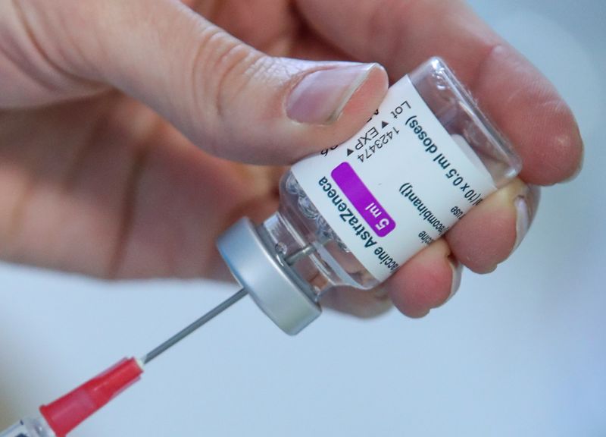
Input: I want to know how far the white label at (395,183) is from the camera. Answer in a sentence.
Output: It's roughly 0.149 m from the lens.
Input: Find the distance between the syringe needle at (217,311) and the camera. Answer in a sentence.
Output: Its depth is about 0.164 m.
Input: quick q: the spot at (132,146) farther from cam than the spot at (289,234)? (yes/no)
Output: yes
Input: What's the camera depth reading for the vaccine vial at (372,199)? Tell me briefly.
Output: About 0.149 m.
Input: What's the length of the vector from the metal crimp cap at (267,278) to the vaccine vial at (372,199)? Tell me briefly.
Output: Straight line: 0.024 m.
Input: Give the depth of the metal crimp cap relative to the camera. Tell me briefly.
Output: Maybe 0.162 m.
